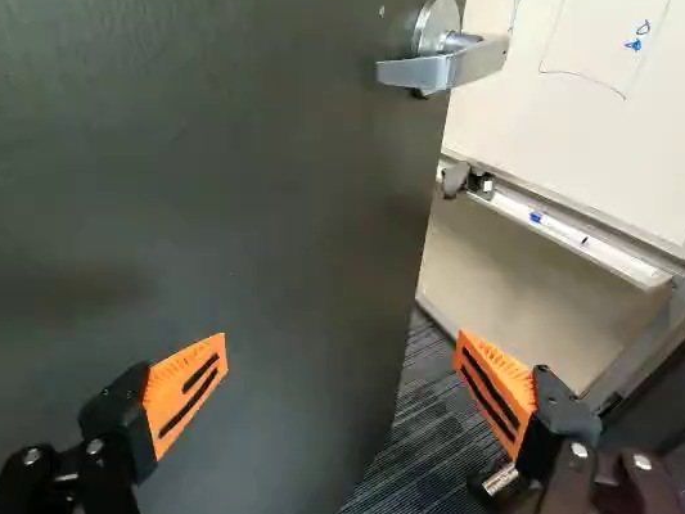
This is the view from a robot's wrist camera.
I want the one farther from the camera, the spot at (311, 405) or the spot at (341, 63).
spot at (311, 405)

Is the lever handle at pixel (458, 66) or is the whiteboard at pixel (605, 76) the farther one from the camera?
whiteboard

Is the spot at (283, 469) further back in the scene than the spot at (618, 213)?
no

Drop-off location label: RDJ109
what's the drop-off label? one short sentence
The drop-off label is RDJ109.

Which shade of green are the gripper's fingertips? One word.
Orange

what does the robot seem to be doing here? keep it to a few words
Opening or closing a door

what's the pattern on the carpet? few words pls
Dark grey with thin streaky lines

